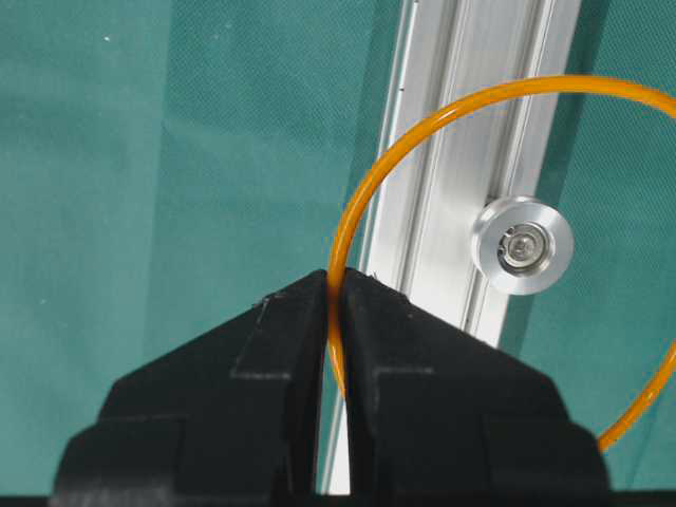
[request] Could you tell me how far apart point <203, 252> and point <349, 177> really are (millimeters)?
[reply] ~71 mm
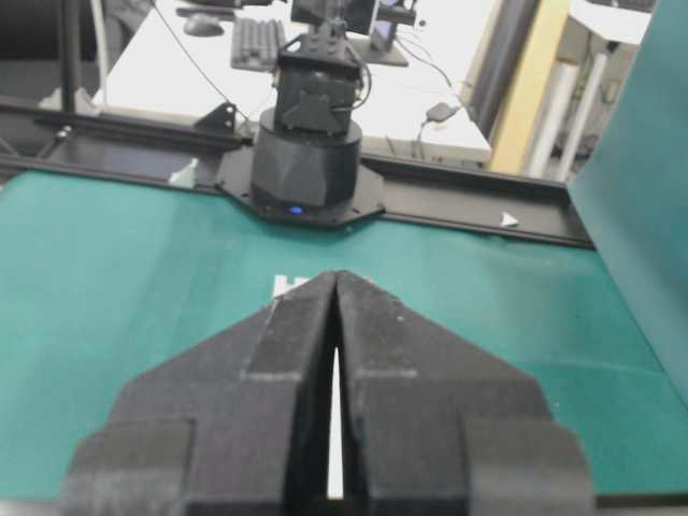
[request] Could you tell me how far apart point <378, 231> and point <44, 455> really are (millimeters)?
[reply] ~456 mm
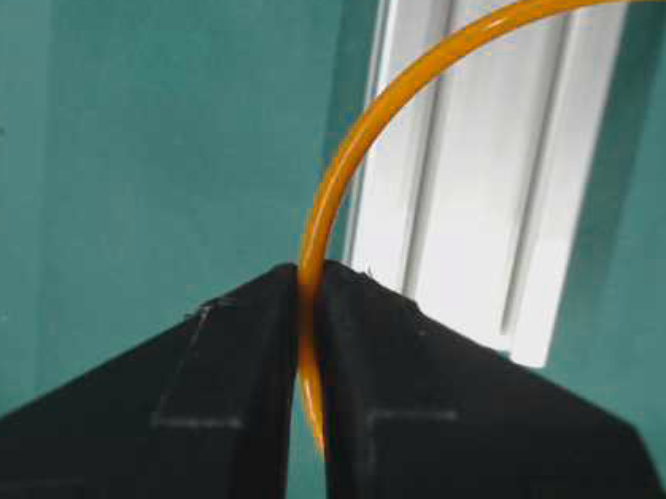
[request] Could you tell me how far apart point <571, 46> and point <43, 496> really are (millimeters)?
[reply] ~225 mm
